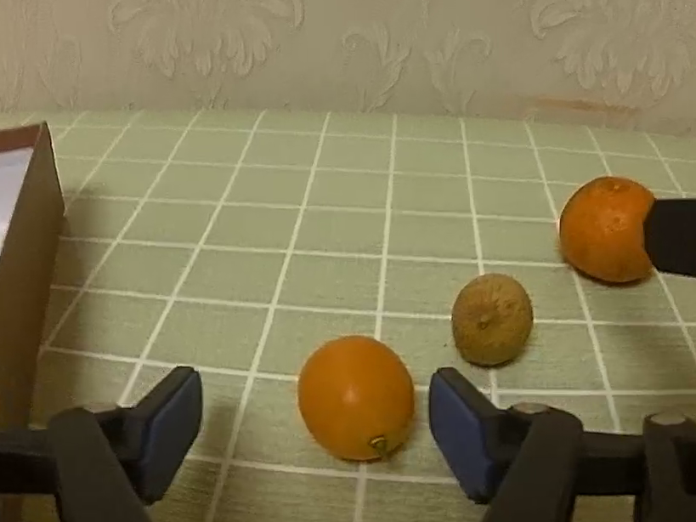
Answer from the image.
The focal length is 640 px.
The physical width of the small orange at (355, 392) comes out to 3 centimeters.
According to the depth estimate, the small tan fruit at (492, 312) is 19 centimeters from the camera.
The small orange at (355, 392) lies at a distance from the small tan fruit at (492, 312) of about 6 centimeters.
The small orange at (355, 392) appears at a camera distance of 16 centimeters.
